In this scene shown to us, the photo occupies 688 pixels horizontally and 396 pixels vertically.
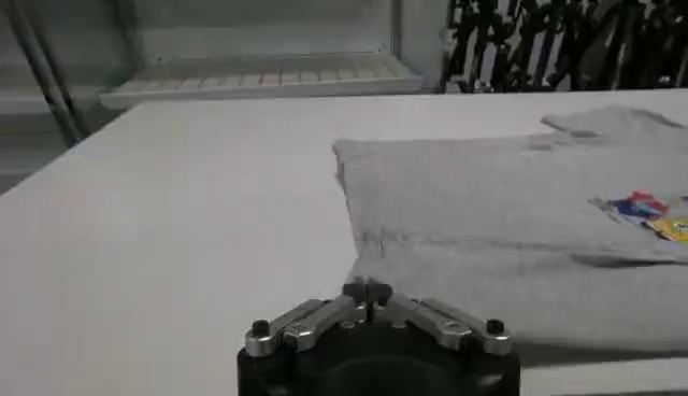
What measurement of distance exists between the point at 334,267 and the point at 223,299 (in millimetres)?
87

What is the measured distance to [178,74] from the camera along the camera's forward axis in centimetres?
112.0

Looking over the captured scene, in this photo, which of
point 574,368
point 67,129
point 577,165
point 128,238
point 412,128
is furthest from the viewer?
point 67,129

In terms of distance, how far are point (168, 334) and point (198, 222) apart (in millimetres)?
130

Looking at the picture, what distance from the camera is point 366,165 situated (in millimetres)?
419

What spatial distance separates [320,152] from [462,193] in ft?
0.646

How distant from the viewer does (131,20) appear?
1.179 metres

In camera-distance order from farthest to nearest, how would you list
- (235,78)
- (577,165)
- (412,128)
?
(235,78)
(412,128)
(577,165)

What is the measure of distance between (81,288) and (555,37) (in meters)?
1.538

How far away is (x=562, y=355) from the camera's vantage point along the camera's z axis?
0.212 metres

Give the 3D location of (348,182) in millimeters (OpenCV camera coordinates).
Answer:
(4, -22, 387)

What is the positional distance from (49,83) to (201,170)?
0.683 metres

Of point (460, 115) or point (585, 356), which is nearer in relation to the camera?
point (585, 356)

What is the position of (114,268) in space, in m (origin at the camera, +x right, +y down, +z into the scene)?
(-0.186, 0.053, 0.284)

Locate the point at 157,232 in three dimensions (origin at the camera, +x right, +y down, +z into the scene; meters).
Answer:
(-0.173, 0.028, 0.325)

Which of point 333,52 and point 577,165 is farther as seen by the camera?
point 333,52

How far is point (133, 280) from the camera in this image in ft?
0.894

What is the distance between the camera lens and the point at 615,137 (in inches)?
19.24

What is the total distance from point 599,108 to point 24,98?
130.4 cm

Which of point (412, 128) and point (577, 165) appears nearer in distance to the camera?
point (577, 165)

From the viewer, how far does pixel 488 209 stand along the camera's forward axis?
33.6cm

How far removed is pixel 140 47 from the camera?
1225 mm

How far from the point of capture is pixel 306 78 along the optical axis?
3.498 ft
